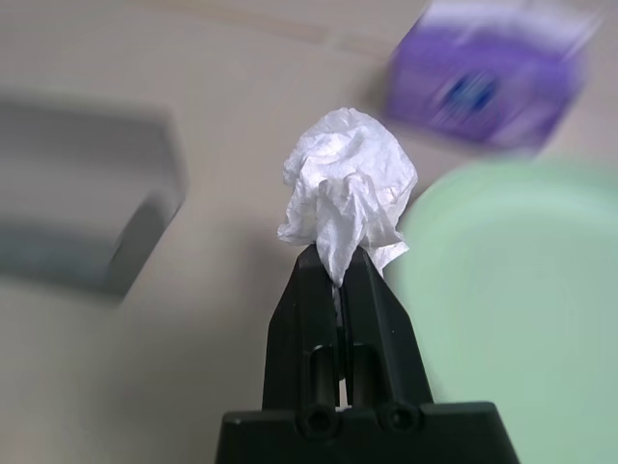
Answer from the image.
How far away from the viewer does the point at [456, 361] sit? From the viewpoint of this photo, the point at [456, 361] is 6.1in away.
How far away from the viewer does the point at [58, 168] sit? From the viewpoint of this photo, the point at [58, 168] is 8.7in away.
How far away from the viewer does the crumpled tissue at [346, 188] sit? From the viewpoint of this photo, the crumpled tissue at [346, 188] is 4.4in away.
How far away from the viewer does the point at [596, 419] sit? From the viewpoint of this photo, the point at [596, 419] is 5.7in away.
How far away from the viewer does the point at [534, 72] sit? From the viewpoint of this photo, the point at [534, 72] is 9.4in away.
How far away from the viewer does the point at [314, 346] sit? From the viewpoint of this photo, the point at [314, 346] is 3.3in away.
